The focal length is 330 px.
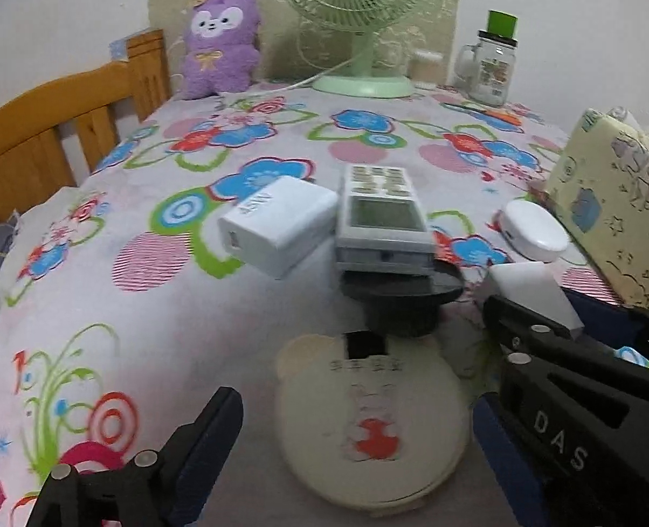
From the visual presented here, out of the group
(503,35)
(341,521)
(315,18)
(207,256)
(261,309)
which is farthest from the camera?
(503,35)

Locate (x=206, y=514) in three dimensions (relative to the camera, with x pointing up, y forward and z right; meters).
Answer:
(-0.088, 0.089, -0.046)

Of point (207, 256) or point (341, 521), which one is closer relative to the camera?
point (341, 521)

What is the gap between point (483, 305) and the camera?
0.475ft

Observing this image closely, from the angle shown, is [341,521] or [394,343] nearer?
[341,521]

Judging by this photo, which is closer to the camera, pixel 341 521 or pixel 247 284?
pixel 341 521

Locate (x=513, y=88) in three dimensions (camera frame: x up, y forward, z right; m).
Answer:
(0.419, 0.595, 0.417)

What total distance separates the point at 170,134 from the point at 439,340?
0.38 meters

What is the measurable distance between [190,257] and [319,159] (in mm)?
147

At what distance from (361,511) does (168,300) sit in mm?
138

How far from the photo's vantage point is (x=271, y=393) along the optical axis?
5.01 inches

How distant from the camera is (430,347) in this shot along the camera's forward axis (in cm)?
13.6

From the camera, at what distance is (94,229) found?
0.22 metres

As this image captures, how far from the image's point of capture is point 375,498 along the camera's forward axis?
0.309 ft

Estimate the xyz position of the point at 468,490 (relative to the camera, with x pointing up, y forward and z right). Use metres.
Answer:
(-0.084, 0.094, 0.052)

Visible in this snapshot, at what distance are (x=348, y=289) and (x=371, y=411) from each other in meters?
0.05

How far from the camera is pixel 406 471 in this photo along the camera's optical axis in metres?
0.10

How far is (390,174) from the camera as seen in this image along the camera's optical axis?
215 mm

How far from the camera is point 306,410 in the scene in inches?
4.70

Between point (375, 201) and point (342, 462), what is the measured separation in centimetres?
12.9

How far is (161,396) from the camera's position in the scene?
124 millimetres

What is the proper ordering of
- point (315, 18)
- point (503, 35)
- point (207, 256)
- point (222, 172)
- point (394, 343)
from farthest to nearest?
point (503, 35)
point (315, 18)
point (222, 172)
point (207, 256)
point (394, 343)

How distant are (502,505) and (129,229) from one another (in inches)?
10.80
